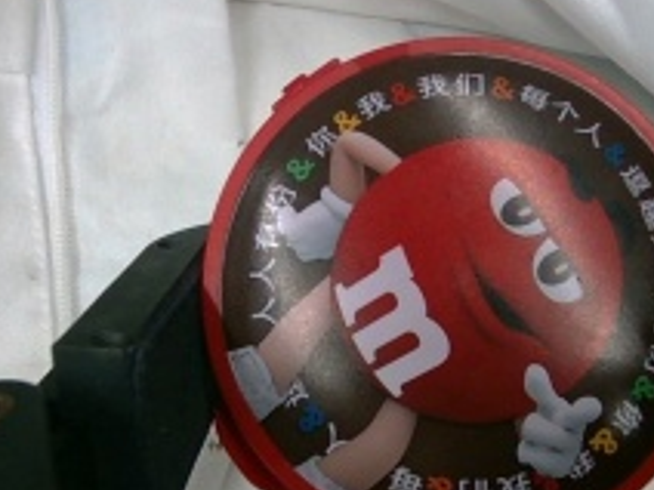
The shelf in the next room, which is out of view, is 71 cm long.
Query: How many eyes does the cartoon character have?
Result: The cartoon character has two eyes.
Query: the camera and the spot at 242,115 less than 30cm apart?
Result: Yes
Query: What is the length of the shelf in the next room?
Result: The shelf in the next room is 71 cm long.
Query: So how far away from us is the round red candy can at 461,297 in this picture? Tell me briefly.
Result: In camera coordinates, the round red candy can at 461,297 has a depth of 7.8cm.
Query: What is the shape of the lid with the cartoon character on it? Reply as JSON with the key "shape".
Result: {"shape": "round"}
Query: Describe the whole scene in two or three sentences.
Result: A round red container with a cartoon candy character and Chinese characters on its dark brown lid lies against white, fabric-like material. A black gripper part reaches in from the lower left and touches the container's edge.
